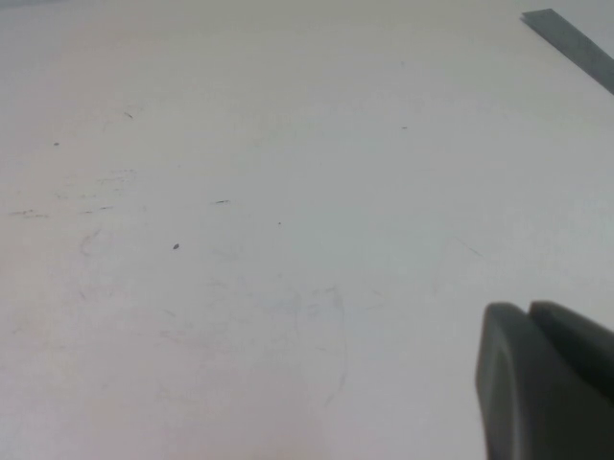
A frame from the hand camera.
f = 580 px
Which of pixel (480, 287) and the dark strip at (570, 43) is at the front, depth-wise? Pixel (480, 287)
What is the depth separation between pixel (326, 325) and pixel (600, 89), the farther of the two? 153 mm
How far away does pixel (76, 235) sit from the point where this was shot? 369 mm
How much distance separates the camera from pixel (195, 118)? 466 mm
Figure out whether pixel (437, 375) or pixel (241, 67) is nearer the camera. Pixel (437, 375)
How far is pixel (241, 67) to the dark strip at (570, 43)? 294 mm
